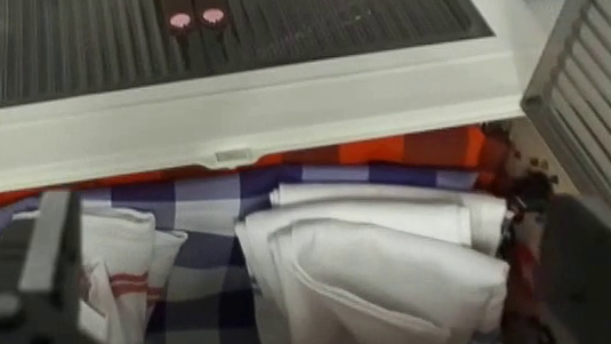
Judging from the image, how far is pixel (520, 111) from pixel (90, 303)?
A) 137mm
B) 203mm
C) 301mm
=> C
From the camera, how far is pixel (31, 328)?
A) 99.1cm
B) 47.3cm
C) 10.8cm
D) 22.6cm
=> C
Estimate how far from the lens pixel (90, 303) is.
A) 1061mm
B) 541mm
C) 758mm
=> B
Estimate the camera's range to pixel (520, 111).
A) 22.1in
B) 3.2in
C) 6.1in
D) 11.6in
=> A
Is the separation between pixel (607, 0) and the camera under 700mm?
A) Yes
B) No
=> A
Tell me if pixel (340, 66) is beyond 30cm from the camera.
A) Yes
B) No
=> A
